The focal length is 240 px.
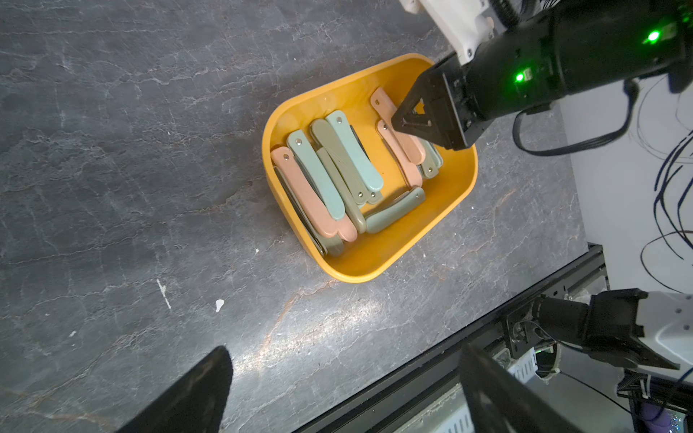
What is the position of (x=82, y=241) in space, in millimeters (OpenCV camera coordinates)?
(-203, 16, 188)

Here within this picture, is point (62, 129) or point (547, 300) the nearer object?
point (62, 129)

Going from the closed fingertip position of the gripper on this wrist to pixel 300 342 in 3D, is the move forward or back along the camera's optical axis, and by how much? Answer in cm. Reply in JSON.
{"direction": "forward", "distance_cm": 15.7}

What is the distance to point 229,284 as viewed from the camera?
0.229 metres

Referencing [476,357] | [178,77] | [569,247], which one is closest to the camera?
[476,357]

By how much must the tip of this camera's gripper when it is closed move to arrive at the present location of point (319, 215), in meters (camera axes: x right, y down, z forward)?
(-0.025, -0.054, 0.152)

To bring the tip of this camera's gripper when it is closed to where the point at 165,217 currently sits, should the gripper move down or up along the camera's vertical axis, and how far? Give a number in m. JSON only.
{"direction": "up", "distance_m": 0.052}

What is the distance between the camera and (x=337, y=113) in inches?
10.57

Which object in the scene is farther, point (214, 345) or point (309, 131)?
point (309, 131)

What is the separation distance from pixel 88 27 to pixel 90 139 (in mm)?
88

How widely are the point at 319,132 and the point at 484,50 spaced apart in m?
0.154

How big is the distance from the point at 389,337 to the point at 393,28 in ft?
1.301

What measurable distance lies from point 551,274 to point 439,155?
36.3cm

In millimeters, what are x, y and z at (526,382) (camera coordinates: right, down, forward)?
(304, 253, 401)

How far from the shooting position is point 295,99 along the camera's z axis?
20.4cm

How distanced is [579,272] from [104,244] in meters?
0.764

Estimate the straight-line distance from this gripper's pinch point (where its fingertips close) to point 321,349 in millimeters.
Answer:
187

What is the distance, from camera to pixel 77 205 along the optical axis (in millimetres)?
188

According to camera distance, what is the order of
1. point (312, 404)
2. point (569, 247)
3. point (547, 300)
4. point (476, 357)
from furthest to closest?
point (569, 247)
point (547, 300)
point (312, 404)
point (476, 357)

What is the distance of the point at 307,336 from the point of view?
257 mm

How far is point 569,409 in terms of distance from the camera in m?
0.447

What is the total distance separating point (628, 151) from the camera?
0.505 meters

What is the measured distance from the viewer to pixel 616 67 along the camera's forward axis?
0.456 feet

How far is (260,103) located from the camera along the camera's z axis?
25.6cm

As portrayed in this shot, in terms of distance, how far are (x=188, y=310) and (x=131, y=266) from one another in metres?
0.056

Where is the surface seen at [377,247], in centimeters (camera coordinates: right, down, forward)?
(3.6, 2.8, 26.1)
